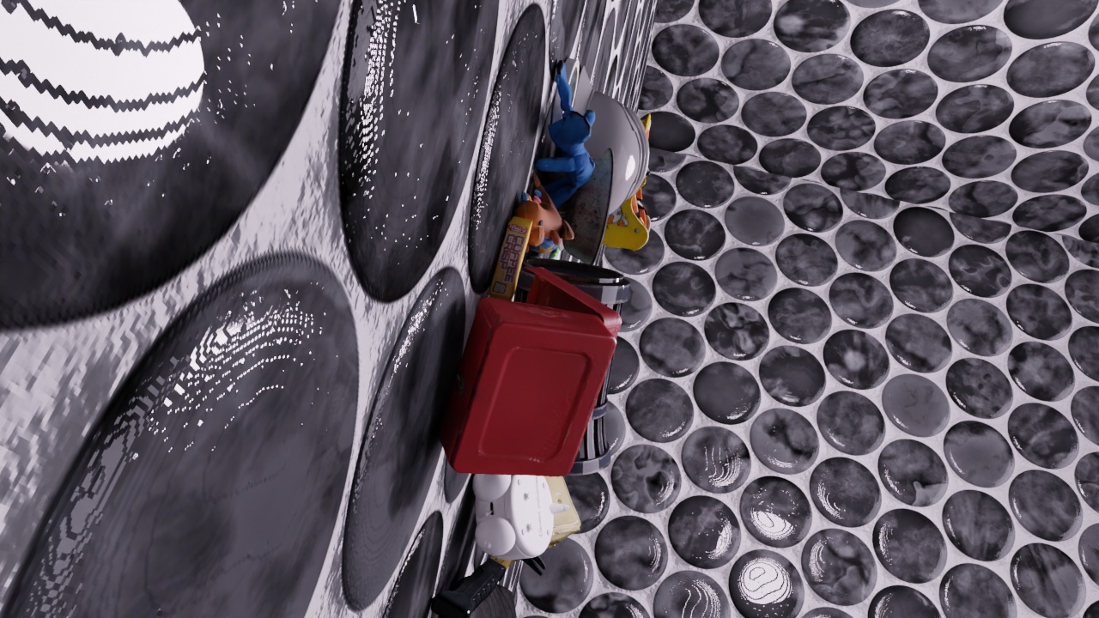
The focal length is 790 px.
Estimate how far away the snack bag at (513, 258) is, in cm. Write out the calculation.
Edges: (522, 218), (499, 298)
Actual size ~ 8.7 cm
Size in the image = sqrt((522 - 499)**2 + (298 - 218)**2) = 83 px
Depth = focal length * actual size / size in the image = 790 * 8.7 / 83 = 82.8 cm
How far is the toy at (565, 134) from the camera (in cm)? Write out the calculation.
Edges: (564, 62), (556, 207)
Actual size ~ 16.9 cm
Size in the image = sqrt((564 - 556)**2 + (207 - 62)**2) = 145 px
Depth = focal length * actual size / size in the image = 790 * 16.9 / 145 = 92.1 cm
